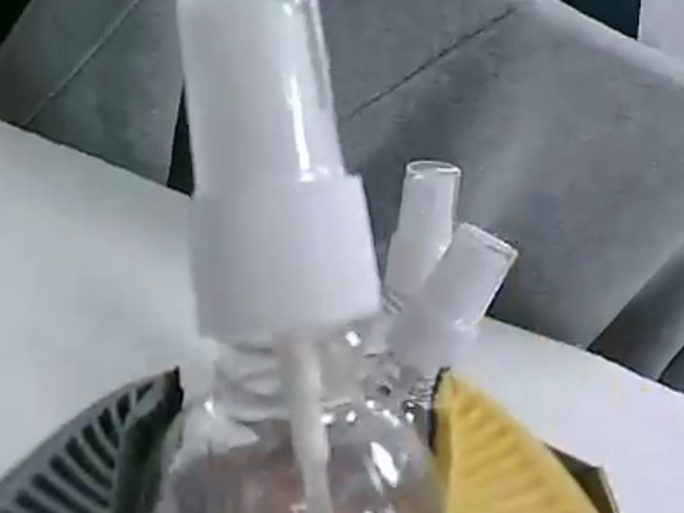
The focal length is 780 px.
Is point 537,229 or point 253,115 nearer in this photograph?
point 253,115

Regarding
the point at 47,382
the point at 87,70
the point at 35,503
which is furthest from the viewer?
the point at 87,70

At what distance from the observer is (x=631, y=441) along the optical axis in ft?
1.365

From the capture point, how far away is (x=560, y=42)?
45.3 cm

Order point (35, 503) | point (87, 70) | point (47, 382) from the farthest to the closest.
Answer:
1. point (87, 70)
2. point (47, 382)
3. point (35, 503)

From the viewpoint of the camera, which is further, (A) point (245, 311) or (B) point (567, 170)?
(B) point (567, 170)

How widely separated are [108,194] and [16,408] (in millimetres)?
159

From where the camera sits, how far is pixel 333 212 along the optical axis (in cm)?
12.1

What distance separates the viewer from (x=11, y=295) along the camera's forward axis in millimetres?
322

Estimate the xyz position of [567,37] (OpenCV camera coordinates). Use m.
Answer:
(0.126, -0.124, 0.452)

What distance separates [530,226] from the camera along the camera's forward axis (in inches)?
20.48

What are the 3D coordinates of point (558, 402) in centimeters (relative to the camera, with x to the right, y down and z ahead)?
(11.1, 7.6, 41.9)

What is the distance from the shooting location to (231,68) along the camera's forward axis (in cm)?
11.6

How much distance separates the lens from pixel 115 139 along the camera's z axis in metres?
0.479

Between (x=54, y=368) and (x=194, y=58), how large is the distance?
21.7cm

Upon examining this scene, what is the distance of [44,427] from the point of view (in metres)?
0.277

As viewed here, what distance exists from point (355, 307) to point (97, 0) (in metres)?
0.394

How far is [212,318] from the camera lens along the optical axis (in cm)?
12.1

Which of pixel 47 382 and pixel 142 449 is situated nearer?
pixel 142 449

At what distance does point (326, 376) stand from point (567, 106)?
1.296 feet

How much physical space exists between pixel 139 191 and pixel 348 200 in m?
0.322

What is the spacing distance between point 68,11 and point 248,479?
413 millimetres

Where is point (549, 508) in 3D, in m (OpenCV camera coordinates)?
(0.030, 0.037, 0.118)
